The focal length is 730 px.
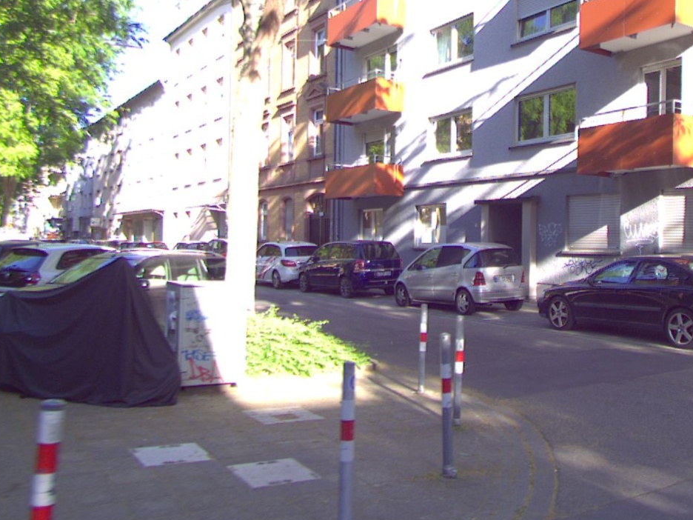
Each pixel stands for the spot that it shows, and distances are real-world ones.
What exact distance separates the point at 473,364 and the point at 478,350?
1369 mm

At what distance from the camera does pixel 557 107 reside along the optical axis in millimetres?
22388

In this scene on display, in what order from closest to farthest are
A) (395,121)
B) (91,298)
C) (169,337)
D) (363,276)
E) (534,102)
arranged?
(91,298) → (169,337) → (534,102) → (363,276) → (395,121)

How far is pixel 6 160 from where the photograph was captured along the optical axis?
110 ft

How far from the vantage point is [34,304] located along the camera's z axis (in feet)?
24.5

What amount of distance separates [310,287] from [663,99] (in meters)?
12.7

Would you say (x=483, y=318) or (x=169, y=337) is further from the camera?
(x=483, y=318)

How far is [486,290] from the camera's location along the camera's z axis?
16213 millimetres

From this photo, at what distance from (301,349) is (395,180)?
15755 millimetres

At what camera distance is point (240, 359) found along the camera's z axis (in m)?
9.04

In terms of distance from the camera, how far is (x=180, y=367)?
724 centimetres

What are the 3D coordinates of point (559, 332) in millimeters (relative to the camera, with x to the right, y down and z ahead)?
(3878, 1271, 13090)

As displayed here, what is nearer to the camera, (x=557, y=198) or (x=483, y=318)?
(x=483, y=318)

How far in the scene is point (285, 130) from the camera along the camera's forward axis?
1327 inches

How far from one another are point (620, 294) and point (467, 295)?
462cm

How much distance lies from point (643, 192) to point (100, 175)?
61.4 metres

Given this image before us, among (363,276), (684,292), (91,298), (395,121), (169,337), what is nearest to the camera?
(91,298)

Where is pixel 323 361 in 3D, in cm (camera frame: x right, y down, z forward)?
(-26, 122, 931)

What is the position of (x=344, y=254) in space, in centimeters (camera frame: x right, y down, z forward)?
(-1, -17, 2191)

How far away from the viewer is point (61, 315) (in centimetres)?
729

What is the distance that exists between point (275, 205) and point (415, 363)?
24726 millimetres

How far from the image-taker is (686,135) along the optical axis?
14.0m

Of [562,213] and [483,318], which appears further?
[562,213]
